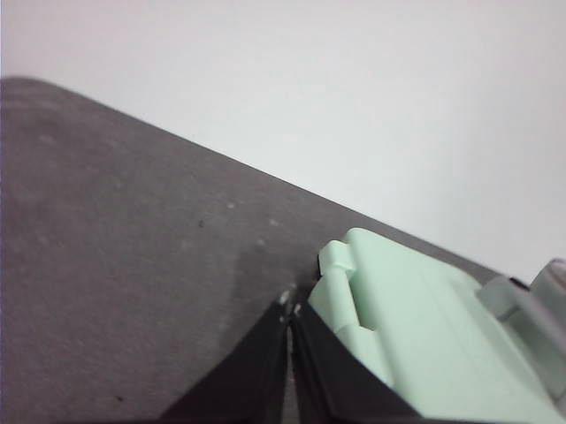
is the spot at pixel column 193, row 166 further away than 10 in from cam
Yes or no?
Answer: Yes
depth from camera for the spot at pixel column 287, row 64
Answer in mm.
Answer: Around 666 mm
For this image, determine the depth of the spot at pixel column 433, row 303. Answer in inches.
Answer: Around 14 in
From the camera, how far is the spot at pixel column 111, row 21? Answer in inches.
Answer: Around 25 in
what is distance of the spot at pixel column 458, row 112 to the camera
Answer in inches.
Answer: Around 28 in
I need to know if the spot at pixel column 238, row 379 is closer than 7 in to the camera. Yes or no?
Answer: Yes
